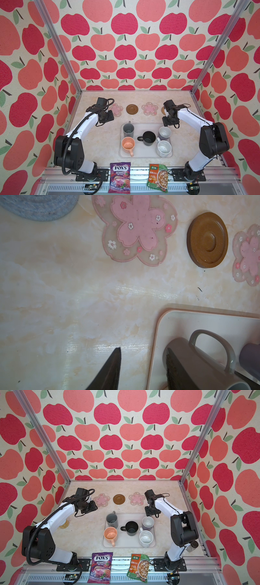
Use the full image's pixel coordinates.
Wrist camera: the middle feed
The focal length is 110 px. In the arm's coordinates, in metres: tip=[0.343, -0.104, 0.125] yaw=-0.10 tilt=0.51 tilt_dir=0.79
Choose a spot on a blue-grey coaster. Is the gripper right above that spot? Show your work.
Blue-grey coaster: pixel (36, 206)
Going straight down, the gripper lands at: (123, 315)
Offset right in the image ≈ -0.114 m
Offset up in the image ≈ 0.150 m
Image right, in the arm's axes = (cos(yaw), sin(yaw)) = (cos(-0.10), sin(-0.10)) = (0.995, -0.100)
Image up, in the arm's axes = (-sin(yaw), cos(yaw)) = (0.100, 0.995)
Move = offset right · image right + offset up · image up = -0.114 · (0.995, -0.100) + 0.150 · (0.100, 0.995) = (-0.098, 0.161) m
Goal = tip + move = (0.343, -0.104) + (-0.098, 0.161) = (0.245, 0.057) m
Distance to move = √((-0.098)² + 0.161²) = 0.188 m
Lined up (within 0.02 m)? 0.188 ≥ 0.02, so no
